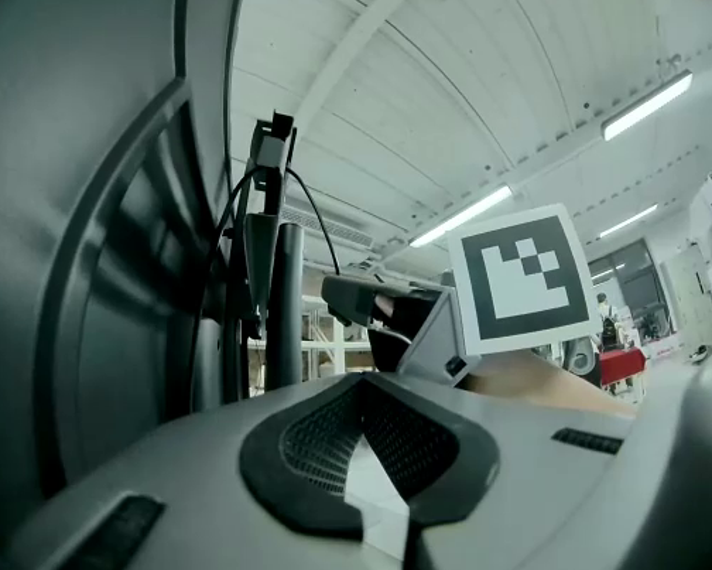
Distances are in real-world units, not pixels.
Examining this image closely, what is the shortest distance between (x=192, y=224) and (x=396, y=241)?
2.336 m

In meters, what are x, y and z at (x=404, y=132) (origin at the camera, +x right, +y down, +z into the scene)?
(0.391, -1.227, 1.458)

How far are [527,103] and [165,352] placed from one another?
92.25 inches

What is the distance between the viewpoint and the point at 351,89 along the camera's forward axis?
3.706 feet

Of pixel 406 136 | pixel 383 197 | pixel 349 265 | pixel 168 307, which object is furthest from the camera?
pixel 349 265

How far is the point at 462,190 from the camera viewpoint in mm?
2090

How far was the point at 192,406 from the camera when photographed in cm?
13.8

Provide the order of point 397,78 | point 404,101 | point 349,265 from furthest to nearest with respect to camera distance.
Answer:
1. point 349,265
2. point 404,101
3. point 397,78

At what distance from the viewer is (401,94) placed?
3.803 ft

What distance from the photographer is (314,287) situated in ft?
9.269

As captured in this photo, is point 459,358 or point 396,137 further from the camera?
point 396,137

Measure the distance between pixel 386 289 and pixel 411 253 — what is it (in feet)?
11.611

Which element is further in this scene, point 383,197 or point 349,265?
point 349,265

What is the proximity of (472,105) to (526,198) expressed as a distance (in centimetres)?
164.2

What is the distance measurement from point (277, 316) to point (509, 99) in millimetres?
2118

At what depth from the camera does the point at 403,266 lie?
13.048 ft

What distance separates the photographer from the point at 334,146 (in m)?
1.568

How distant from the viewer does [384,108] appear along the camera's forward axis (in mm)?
1266

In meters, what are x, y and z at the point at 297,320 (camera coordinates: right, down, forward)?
(-0.085, 0.052, 0.303)

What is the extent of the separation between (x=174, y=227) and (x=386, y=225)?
2687mm

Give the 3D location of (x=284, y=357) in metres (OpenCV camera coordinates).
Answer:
(-0.097, 0.099, 0.276)

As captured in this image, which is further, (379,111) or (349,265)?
(349,265)

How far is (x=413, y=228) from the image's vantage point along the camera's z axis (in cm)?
277.7
